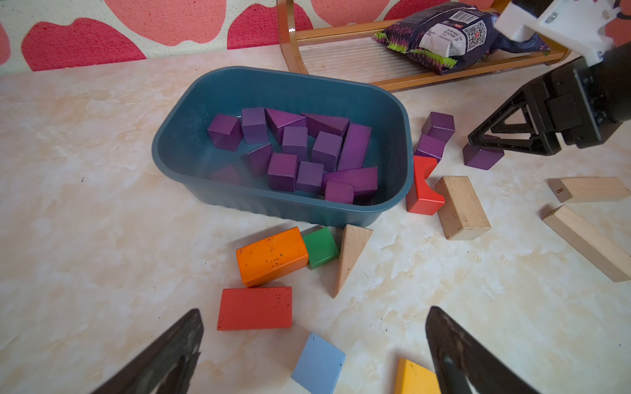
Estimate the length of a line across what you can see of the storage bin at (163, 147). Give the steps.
Real span ≈ 24.2 cm
Edge pixels: (160, 126), (412, 164)
Apparent span = sqrt((412 - 160)^2 + (164 - 126)^2) = 255 px
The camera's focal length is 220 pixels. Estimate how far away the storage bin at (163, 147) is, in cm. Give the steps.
Depth = focal length * real span / apparent span = 220 * 24.2 / 255 = 20.9 cm
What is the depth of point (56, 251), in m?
0.216
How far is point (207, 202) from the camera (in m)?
0.235
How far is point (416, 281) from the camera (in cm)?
21.4
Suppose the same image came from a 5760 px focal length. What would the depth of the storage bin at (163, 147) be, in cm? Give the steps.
Depth = focal length * real span / apparent span = 5760 * 24.2 / 255 = 546.6 cm
